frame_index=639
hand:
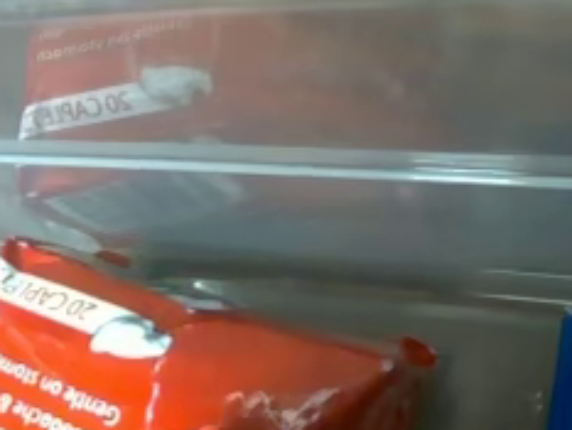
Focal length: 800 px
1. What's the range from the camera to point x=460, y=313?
The camera sees point x=460, y=313 at a depth of 13.4 cm.
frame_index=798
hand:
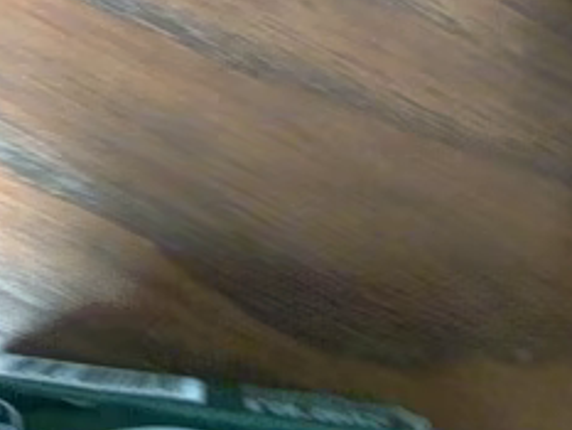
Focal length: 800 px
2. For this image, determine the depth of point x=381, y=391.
Relative to the camera, point x=381, y=391 sits at a depth of 12.8 cm.
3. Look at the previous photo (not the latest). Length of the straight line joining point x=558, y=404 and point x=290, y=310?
Point x=290, y=310 lies at a distance from point x=558, y=404 of about 5.8 cm.
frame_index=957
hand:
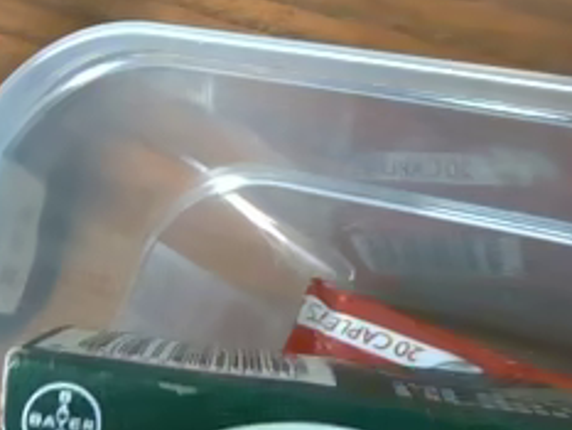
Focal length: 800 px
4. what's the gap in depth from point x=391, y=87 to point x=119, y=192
Relative to point x=391, y=87, point x=119, y=192 is further back by 2.7 cm.
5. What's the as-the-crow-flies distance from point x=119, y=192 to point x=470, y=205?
From point x=119, y=192 to point x=470, y=205 it is 4.5 cm.
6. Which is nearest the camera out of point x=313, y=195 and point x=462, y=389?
Of the two, point x=313, y=195 and point x=462, y=389, the one nearest the camera is point x=462, y=389.
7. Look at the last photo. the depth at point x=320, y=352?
Along the camera's viewing axis, point x=320, y=352 is 13.7 cm out.
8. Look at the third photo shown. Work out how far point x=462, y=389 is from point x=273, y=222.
The distance from point x=462, y=389 to point x=273, y=222 is 5.4 cm.
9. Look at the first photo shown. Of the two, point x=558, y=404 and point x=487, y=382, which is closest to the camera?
Of point x=558, y=404 and point x=487, y=382, the one in front from the camera's view is point x=558, y=404.
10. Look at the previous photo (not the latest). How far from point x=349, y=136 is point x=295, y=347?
Point x=349, y=136 lies at a distance from point x=295, y=347 of about 3.5 cm.
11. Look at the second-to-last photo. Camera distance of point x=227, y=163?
From the look of it, point x=227, y=163 is 12.8 cm from the camera.
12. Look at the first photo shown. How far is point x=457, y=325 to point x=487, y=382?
Point x=487, y=382 lies at a distance from point x=457, y=325 of about 1.0 cm.
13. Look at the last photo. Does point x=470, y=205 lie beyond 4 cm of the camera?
yes
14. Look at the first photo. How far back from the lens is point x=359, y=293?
Point x=359, y=293 sits 14.1 cm from the camera.
